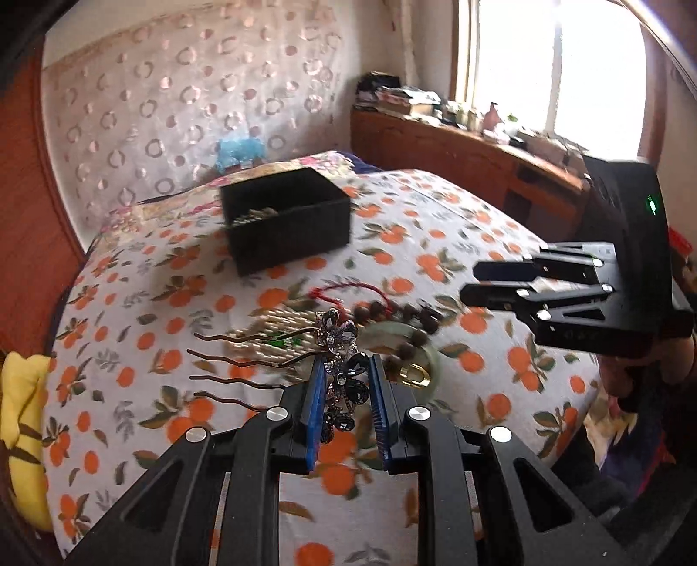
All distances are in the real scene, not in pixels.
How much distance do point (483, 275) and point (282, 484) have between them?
0.21 m

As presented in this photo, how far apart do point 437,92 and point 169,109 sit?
197.3 centimetres

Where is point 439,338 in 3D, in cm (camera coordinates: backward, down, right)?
(-20.6, 3.4, 7.4)

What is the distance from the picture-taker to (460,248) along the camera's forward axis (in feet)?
0.98

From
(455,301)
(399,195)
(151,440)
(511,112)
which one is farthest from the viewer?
(511,112)

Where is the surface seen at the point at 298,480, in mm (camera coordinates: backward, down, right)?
(-129, 108, -29)

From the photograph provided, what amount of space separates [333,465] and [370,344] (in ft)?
0.31

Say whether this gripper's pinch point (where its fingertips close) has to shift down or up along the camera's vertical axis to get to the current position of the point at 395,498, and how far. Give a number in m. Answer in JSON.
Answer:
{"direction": "down", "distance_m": 0.082}

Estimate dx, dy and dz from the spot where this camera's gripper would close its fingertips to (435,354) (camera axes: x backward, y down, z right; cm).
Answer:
(-6.3, 0.9, 6.7)

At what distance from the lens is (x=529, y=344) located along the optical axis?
0.653ft

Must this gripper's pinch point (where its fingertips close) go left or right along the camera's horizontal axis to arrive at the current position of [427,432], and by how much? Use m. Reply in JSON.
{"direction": "right", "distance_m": 0.024}

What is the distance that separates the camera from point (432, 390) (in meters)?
0.17

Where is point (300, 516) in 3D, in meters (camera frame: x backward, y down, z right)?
(-0.112, 0.125, -0.027)

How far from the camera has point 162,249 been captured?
29.3cm

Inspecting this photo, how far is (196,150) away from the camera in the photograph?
5.030 feet

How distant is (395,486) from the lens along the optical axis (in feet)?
0.41

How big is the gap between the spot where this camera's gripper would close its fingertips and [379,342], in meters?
0.08

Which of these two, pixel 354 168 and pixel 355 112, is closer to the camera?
pixel 354 168

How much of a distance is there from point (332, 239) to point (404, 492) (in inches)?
9.31

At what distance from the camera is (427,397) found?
0.17m

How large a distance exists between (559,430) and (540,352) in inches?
3.02

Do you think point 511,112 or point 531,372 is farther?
point 511,112

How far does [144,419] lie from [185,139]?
2.04 m

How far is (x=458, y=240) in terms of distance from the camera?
0.31m

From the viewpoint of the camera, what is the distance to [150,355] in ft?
0.60

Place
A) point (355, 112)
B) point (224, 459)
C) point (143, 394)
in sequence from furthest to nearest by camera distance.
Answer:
1. point (355, 112)
2. point (143, 394)
3. point (224, 459)
